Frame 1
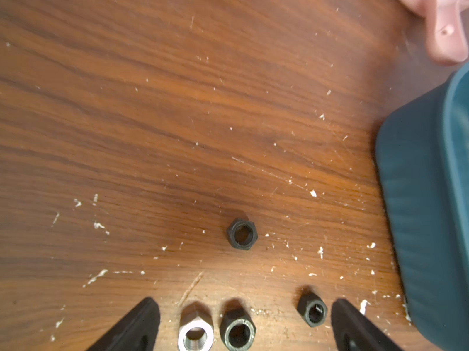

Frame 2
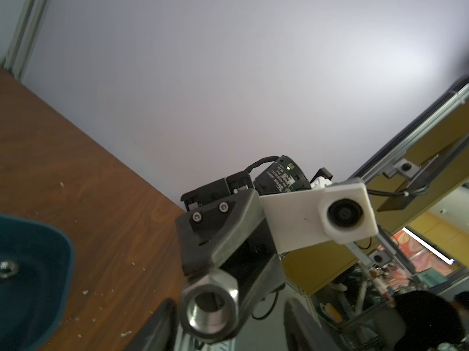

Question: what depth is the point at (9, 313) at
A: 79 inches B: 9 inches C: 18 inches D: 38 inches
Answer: B: 9 inches

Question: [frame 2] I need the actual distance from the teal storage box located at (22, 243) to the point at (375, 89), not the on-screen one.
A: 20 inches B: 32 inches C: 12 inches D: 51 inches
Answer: B: 32 inches

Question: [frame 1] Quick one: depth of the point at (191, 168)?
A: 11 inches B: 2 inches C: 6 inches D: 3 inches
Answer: C: 6 inches

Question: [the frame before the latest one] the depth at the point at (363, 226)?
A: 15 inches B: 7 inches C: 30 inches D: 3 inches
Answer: B: 7 inches

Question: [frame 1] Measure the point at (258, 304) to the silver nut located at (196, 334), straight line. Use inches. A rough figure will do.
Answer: 2 inches

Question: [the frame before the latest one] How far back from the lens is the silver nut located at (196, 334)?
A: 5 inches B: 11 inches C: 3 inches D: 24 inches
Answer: A: 5 inches

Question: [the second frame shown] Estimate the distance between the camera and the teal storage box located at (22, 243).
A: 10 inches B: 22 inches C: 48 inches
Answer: A: 10 inches

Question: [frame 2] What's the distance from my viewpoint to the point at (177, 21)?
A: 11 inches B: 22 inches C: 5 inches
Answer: B: 22 inches

